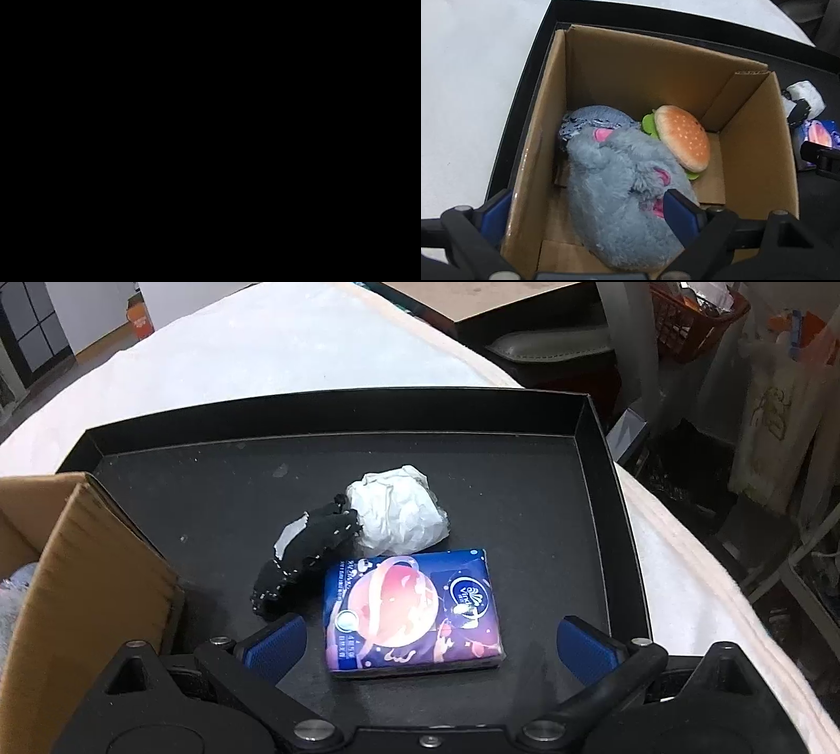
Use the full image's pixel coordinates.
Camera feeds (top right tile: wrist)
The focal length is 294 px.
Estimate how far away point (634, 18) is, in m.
0.30
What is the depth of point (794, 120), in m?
0.23
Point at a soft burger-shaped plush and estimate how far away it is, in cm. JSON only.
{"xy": [682, 136], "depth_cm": 20.0}
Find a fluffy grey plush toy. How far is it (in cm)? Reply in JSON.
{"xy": [621, 200], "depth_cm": 15.0}
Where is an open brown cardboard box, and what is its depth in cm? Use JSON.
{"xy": [743, 136], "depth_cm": 19.7}
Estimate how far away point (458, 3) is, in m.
0.35
